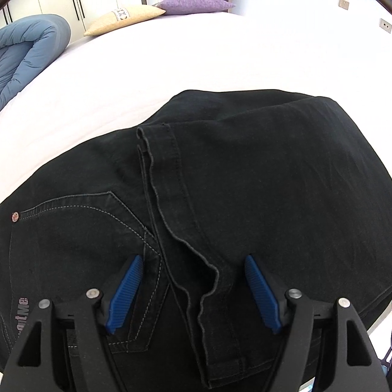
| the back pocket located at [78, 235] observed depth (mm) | 128 |
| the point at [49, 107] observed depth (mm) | 251 |
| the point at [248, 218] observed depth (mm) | 130 |
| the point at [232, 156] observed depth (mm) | 144 |
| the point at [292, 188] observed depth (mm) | 140 |
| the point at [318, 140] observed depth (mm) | 152 |
